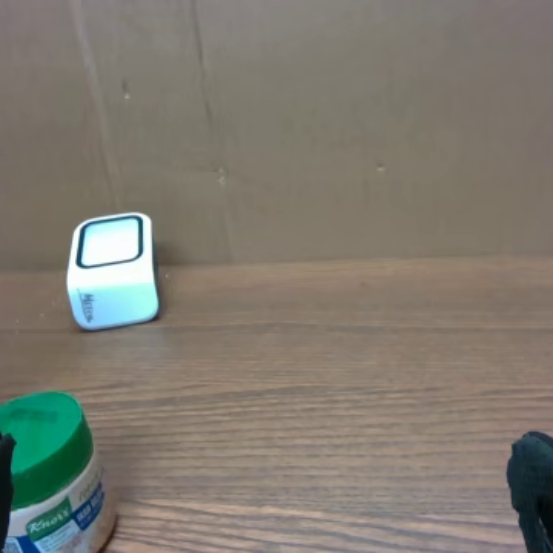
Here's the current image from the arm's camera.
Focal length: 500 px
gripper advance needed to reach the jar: 10.8 cm
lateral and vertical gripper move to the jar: Left by 11.1 cm and down by 15.0 cm
